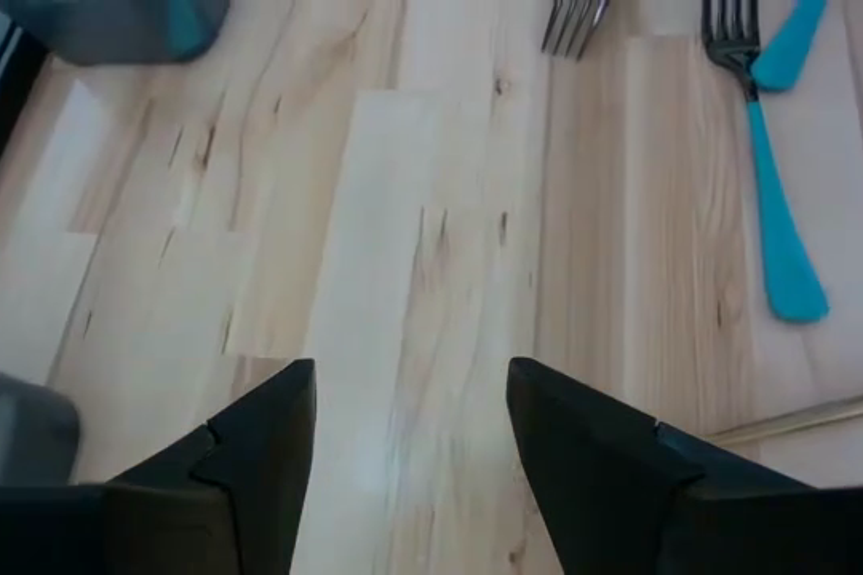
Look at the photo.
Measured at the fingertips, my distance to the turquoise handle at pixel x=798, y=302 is 17.0 cm.
